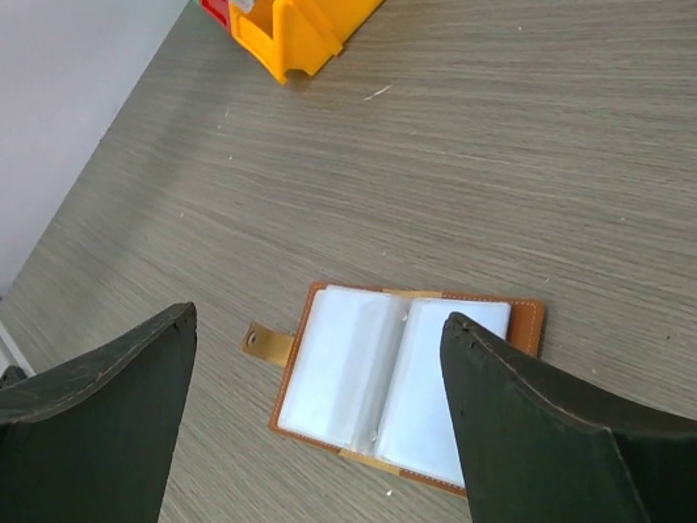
Which is further into the scene, the spot at pixel <204, 264> or the spot at pixel <398, 159>?
spot at pixel <204, 264>
Tell me the distance between the spot at pixel <72, 126> and the spot at pixel <398, 159>. Report lengths in centimetres. Leave out the unit.
53.6
Estimate depth: the spot at pixel <72, 126>. Report lengths in centimetres. Leave out the unit.
68.8
